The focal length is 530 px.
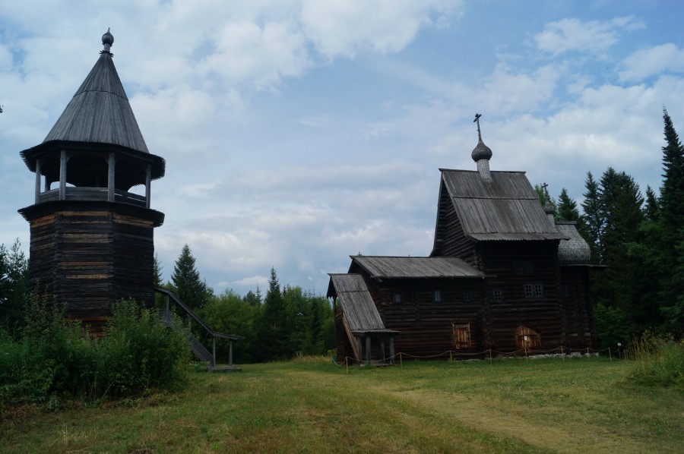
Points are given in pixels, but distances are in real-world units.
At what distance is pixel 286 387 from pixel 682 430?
1094cm

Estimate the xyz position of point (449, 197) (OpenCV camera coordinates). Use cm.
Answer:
(729, -204, 3588)

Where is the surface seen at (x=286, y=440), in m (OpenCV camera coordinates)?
(-0.98, 3.79, 9.37)

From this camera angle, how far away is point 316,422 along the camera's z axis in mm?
10852

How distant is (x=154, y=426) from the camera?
10336 mm

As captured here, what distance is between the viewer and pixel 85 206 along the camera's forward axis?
23844mm

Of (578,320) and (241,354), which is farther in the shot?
(241,354)

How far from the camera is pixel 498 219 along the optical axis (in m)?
34.0

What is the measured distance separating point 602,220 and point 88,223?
51044 millimetres

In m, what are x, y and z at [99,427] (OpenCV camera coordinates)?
(-4.77, 3.95, 10.39)

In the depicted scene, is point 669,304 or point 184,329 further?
point 669,304

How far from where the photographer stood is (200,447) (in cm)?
894

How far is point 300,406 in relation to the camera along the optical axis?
12500 millimetres

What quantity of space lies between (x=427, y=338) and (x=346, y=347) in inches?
203

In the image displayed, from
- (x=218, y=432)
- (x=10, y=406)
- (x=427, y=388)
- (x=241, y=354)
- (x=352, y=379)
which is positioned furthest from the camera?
(x=241, y=354)

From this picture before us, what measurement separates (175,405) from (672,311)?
1240 inches

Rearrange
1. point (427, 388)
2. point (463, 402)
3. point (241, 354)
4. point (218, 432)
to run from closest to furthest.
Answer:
point (218, 432) < point (463, 402) < point (427, 388) < point (241, 354)

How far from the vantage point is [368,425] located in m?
10.7

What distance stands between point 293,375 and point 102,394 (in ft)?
45.8

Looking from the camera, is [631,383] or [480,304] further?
[480,304]

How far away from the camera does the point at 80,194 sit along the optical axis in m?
24.2

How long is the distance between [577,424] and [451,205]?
25696 mm

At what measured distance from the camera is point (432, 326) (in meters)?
30.4
